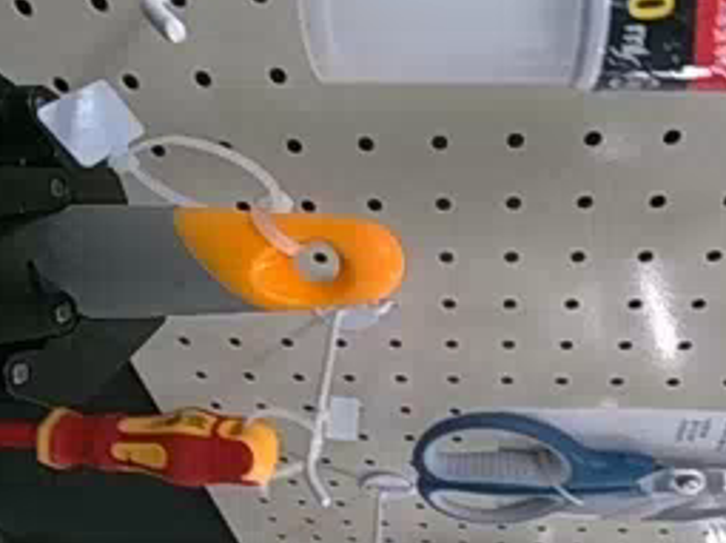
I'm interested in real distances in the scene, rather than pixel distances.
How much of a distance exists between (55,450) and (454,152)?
20.4 centimetres

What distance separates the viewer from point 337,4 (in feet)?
0.370

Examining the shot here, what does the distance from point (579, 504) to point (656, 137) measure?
144 mm

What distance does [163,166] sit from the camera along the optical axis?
0.875ft

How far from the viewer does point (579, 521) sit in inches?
16.51

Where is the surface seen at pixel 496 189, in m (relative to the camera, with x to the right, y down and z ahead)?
(0.055, -0.034, 0.248)

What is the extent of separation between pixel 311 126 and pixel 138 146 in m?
0.073

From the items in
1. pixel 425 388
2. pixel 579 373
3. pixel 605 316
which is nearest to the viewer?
pixel 605 316

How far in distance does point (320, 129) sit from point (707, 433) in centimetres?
18.1

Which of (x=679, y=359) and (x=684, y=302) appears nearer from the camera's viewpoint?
(x=684, y=302)

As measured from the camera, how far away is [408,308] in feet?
0.987

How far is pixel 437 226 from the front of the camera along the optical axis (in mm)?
265

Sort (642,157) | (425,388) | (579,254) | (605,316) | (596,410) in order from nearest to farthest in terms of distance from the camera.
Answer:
1. (596,410)
2. (642,157)
3. (579,254)
4. (605,316)
5. (425,388)

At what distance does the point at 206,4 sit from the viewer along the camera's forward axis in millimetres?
218

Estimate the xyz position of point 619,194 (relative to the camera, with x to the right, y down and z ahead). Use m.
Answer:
(0.103, -0.031, 0.241)

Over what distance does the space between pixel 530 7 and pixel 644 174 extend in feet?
0.497

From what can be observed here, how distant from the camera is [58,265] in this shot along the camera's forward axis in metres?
0.121

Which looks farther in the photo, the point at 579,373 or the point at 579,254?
the point at 579,373

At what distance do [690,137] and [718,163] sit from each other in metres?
0.017

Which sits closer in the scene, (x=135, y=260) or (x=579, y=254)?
(x=135, y=260)

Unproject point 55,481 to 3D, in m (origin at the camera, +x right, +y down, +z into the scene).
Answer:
(-0.251, 0.174, 0.524)

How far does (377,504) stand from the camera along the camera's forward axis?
1.428ft

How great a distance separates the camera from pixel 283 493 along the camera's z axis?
0.442 m
